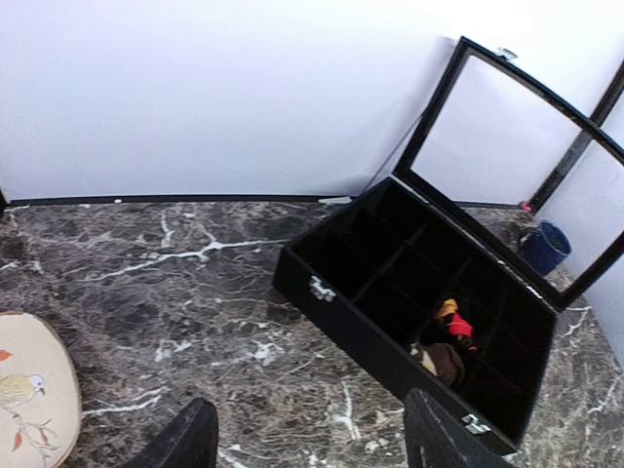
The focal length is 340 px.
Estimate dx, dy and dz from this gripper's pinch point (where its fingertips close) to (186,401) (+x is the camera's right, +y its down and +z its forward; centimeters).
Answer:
(-12.3, 11.6, 20.9)

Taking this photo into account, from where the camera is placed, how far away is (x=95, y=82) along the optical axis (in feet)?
1.090

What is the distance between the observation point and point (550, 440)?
33.1cm

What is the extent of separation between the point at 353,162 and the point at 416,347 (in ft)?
1.006

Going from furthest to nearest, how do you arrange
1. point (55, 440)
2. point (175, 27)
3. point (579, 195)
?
point (579, 195) → point (175, 27) → point (55, 440)

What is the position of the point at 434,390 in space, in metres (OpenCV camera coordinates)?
(0.134, 0.159, 0.301)

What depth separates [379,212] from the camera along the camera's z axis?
1.740 ft

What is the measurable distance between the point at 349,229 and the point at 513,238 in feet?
0.885

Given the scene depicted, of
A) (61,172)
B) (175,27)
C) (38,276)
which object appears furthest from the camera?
(61,172)

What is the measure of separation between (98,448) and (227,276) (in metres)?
0.258

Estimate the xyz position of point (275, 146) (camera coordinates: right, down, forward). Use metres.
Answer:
(-0.041, -0.129, 0.478)

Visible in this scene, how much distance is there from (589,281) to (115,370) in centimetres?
62.4

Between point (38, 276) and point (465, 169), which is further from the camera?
point (465, 169)

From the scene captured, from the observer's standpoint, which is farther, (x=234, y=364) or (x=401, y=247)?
(x=401, y=247)

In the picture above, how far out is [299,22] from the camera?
0.343 metres

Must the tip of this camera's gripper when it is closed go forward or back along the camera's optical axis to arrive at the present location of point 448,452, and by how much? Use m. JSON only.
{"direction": "back", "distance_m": 0.032}

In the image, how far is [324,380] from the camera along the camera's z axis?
35.3cm

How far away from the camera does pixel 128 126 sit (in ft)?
1.289

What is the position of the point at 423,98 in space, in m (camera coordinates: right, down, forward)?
(0.182, -0.207, 0.459)

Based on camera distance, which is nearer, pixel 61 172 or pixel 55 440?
pixel 55 440

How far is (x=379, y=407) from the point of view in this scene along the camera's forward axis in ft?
1.123

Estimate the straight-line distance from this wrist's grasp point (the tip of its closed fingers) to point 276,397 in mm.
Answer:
266

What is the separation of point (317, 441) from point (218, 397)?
11.2 cm

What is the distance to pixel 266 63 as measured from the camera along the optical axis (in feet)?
1.235

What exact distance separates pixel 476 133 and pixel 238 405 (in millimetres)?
471

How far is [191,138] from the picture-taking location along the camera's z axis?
17.09 inches

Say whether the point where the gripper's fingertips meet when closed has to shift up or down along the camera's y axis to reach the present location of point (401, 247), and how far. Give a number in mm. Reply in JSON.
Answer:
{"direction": "up", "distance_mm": 38}
